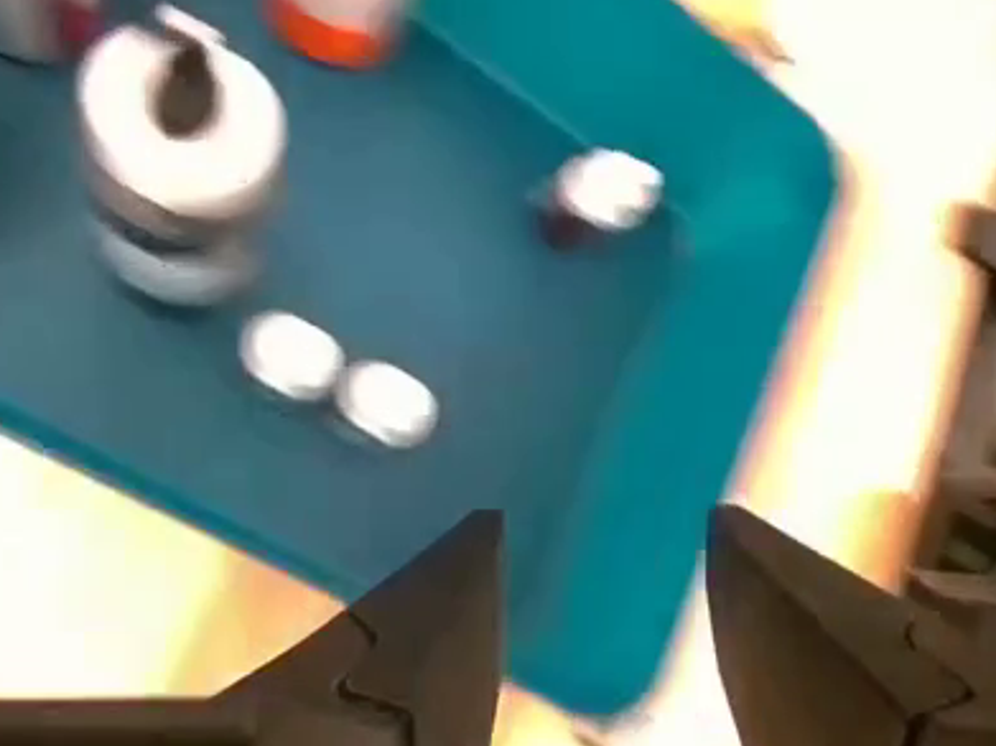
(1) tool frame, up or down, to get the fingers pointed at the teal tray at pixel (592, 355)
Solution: down
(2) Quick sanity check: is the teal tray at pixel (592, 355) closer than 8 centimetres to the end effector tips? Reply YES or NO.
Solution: NO.
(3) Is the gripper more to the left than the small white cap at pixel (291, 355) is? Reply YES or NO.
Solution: NO.
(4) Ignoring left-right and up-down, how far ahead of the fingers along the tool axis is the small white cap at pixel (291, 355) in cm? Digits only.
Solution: 11.9
